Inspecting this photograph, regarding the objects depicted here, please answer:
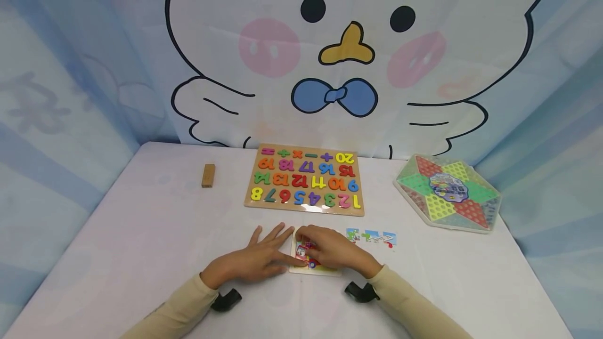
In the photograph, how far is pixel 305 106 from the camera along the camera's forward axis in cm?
55.5

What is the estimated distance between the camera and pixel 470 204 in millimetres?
597

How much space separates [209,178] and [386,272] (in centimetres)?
46.9

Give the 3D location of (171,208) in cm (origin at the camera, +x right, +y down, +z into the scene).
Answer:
(-30.4, 9.6, 54.2)

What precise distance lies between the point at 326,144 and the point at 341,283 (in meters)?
0.404

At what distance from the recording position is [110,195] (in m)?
0.547

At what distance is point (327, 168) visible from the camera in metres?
0.649

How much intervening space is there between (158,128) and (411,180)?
72.6cm

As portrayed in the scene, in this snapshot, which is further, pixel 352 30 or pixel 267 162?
pixel 267 162

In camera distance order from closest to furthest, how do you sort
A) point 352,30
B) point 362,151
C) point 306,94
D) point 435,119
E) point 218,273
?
point 218,273
point 352,30
point 306,94
point 435,119
point 362,151

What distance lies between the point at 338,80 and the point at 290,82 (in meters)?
0.111

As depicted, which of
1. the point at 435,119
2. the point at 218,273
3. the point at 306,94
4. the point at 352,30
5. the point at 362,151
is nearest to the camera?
the point at 218,273

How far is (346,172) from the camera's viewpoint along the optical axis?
645 mm

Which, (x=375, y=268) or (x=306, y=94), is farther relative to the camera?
(x=306, y=94)

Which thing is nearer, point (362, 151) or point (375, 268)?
point (375, 268)

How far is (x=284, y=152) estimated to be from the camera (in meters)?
0.677

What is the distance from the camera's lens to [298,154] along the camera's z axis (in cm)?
67.8

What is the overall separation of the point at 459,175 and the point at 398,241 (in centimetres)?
30.9

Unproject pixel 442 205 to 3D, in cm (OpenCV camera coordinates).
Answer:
(36.6, 9.6, 58.3)

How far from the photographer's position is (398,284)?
0.380 meters

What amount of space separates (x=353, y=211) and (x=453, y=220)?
0.804 feet

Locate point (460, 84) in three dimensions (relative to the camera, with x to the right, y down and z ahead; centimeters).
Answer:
(35.6, -21.3, 50.5)

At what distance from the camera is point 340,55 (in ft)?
1.539
